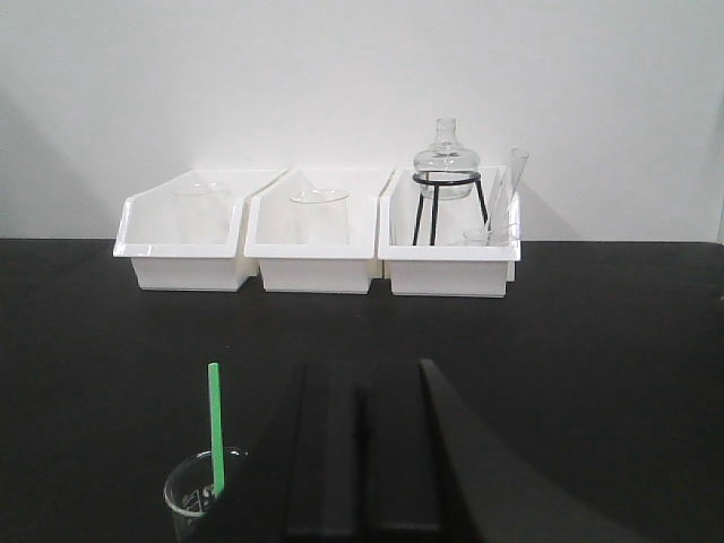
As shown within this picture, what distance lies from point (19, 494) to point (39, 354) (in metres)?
0.21

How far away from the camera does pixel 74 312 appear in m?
0.65

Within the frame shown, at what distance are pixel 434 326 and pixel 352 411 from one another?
492 mm

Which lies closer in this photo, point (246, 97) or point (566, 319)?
point (566, 319)

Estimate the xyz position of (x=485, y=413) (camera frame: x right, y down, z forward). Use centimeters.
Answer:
(9.6, 12.4, 43.9)

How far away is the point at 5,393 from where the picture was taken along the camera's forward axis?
496 millimetres

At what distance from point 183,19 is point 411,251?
0.48 m

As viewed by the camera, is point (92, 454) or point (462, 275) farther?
point (462, 275)

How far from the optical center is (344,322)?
59.5 cm

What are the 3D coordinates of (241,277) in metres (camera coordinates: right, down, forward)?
(-0.151, 0.029, 0.696)

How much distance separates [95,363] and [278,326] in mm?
177

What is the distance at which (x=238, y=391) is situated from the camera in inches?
18.93

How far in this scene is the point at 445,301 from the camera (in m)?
0.64

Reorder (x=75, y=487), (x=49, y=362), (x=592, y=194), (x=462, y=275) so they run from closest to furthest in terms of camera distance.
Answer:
(x=75, y=487) < (x=49, y=362) < (x=462, y=275) < (x=592, y=194)

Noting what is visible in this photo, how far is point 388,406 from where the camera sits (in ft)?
0.32

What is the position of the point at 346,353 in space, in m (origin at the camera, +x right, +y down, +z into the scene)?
(-0.015, 0.095, 0.534)

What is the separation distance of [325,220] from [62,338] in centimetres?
31.5

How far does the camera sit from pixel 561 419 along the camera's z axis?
42.8 centimetres

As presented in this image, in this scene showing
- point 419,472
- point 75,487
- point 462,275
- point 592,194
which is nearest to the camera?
point 419,472

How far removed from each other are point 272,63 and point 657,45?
509 mm

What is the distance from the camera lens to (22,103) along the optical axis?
874 mm

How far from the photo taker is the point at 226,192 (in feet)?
2.75

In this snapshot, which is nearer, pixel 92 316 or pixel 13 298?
pixel 92 316
